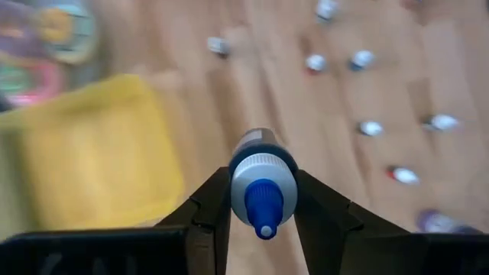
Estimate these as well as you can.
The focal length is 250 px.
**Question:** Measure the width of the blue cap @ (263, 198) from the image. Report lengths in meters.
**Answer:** 0.012 m

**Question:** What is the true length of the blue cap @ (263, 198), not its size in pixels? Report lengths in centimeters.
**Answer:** 2.0 cm

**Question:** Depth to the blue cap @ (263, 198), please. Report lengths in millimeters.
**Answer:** 82 mm

